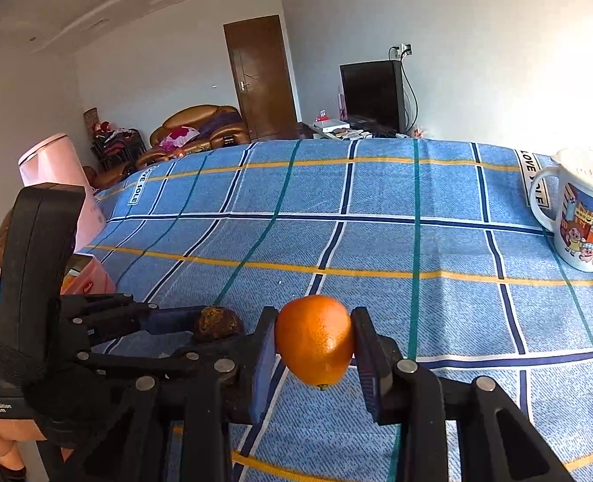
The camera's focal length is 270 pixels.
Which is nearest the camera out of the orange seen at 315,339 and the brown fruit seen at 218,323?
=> The orange.
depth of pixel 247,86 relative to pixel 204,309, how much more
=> 353.7 centimetres.
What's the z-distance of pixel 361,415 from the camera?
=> 11.9 centimetres.
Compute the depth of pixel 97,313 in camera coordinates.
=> 13.3 centimetres.
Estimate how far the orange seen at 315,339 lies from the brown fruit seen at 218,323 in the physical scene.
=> 9.9 centimetres.
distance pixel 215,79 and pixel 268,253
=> 426.5 centimetres.
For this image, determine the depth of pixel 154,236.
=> 33.9 centimetres.
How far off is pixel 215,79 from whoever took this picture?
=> 347.4 centimetres.
